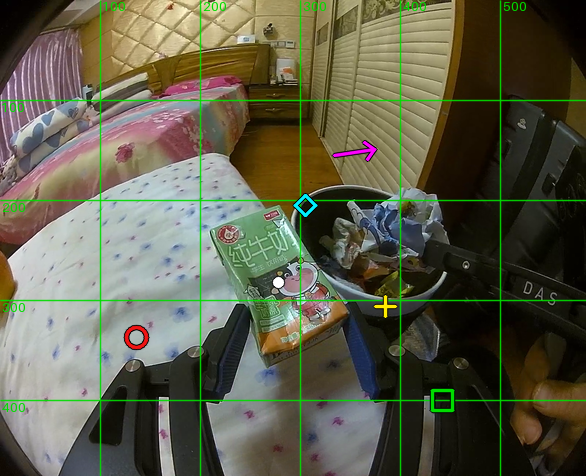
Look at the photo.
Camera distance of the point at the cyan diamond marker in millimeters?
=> 289 mm
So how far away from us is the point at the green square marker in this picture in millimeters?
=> 54 mm
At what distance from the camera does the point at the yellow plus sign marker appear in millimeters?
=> 189 mm
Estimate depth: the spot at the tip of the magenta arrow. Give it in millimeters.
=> 849 mm
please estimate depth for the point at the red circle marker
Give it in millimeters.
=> 137 mm
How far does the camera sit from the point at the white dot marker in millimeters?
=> 115 mm
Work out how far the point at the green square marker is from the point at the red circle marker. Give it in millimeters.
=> 194 mm
